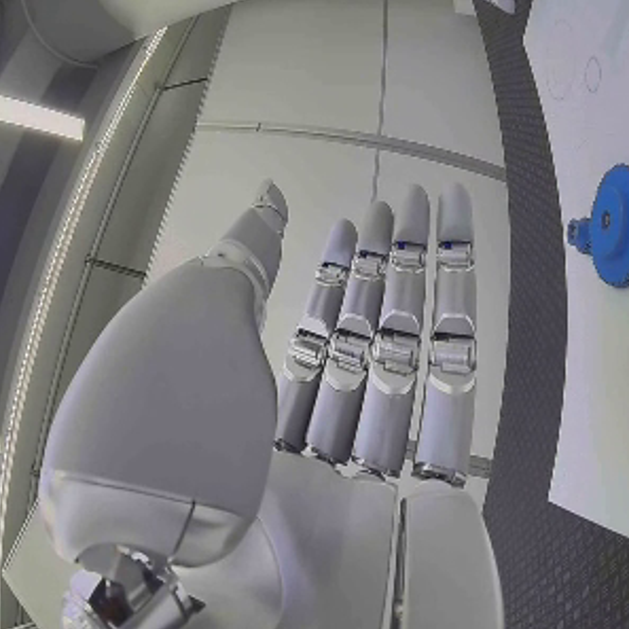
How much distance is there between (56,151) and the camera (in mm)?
1127

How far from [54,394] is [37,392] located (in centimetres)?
12.8

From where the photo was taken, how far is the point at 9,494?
94.9 cm

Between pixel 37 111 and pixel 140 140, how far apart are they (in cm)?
77.3

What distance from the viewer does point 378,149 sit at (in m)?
1.07

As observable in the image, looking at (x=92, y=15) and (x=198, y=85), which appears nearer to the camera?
(x=92, y=15)

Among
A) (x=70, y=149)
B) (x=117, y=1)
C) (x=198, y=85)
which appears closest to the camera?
(x=117, y=1)

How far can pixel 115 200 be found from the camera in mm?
1485

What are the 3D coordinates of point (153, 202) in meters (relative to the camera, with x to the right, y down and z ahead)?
(-0.925, -0.528, 1.435)

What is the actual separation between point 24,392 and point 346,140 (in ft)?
6.54

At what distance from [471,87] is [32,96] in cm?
234.5

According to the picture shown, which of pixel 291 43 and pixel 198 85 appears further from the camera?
pixel 198 85

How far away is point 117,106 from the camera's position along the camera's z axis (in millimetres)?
1258

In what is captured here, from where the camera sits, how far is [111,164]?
140.3cm

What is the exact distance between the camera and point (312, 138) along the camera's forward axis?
3.644 feet

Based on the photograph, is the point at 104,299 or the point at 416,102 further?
the point at 104,299

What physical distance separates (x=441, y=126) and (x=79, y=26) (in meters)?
1.98

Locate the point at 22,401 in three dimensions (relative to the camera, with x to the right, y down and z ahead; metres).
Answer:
(-1.609, 0.453, 1.034)

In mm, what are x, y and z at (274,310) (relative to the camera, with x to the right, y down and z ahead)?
(-142, -12, 1009)

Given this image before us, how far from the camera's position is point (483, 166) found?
100.8 centimetres

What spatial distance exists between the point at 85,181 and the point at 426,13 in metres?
2.05

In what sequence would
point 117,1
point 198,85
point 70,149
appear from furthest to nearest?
1. point 198,85
2. point 70,149
3. point 117,1

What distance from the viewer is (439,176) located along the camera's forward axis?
102.5cm
